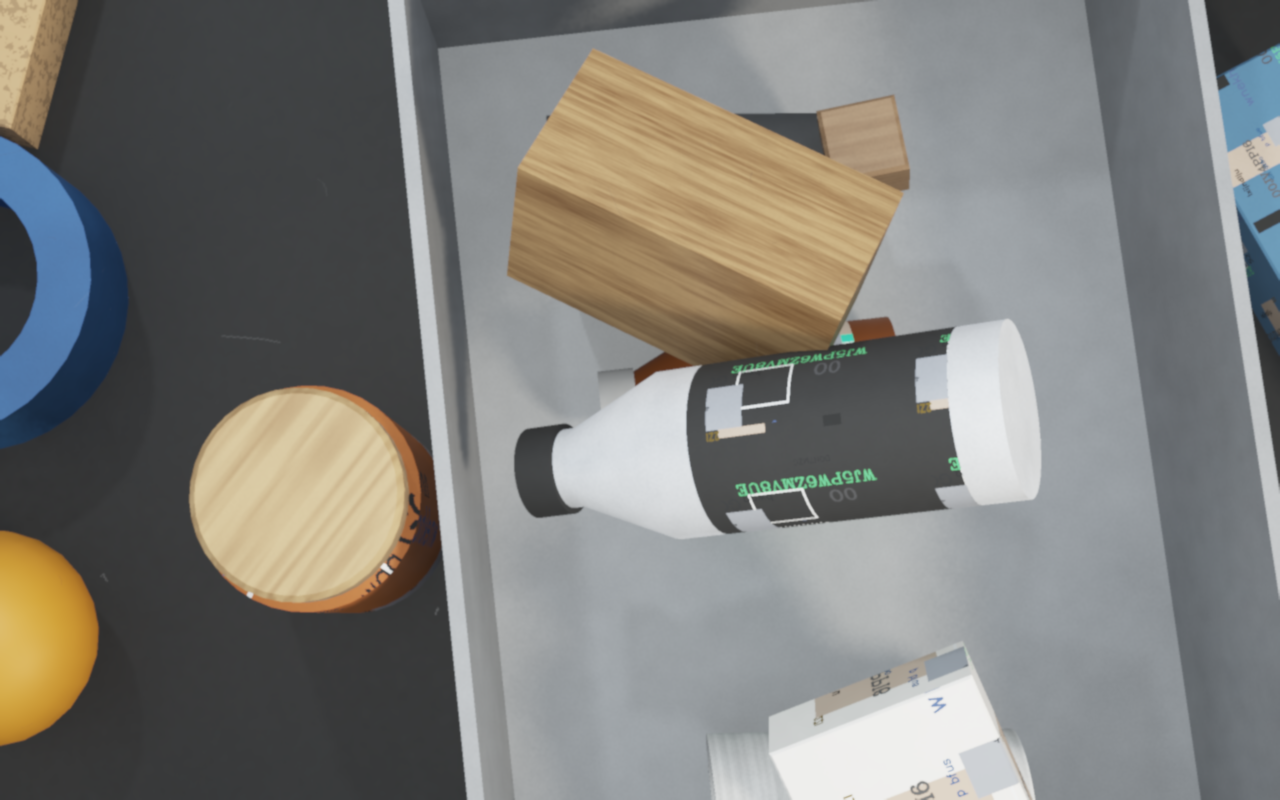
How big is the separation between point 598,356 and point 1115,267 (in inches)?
7.84

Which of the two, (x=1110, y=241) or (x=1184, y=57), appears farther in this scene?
(x=1110, y=241)

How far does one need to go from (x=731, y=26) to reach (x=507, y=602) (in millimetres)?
237

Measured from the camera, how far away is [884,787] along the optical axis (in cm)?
58.7

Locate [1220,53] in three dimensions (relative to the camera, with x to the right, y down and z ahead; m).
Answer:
(0.224, -0.134, 0.712)

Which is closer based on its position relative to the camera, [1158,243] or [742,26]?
[1158,243]

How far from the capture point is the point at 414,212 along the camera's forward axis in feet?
1.914

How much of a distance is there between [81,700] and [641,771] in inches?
8.25

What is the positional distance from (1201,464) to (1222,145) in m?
0.113

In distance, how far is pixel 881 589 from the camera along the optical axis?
685 millimetres

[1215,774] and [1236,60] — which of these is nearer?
[1215,774]

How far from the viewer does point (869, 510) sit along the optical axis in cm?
55.6

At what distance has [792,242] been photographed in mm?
556

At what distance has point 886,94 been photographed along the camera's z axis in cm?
70.8

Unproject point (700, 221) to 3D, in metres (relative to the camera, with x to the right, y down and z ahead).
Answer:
(0.018, -0.054, 0.555)

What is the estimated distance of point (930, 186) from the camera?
0.703 meters

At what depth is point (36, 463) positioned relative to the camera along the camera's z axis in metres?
0.695
